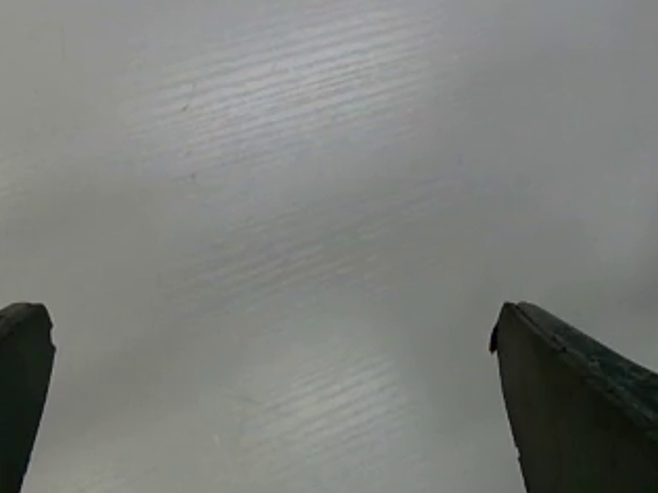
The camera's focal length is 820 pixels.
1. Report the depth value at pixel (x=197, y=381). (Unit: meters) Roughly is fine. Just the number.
0.31
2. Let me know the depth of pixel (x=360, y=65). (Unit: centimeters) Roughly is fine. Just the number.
33
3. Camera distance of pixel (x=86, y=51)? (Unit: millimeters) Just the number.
295
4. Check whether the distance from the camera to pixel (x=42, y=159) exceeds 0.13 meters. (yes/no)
Yes.
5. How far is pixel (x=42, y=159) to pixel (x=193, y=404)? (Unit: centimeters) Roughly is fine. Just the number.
11
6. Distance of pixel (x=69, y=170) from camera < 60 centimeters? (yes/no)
Yes.
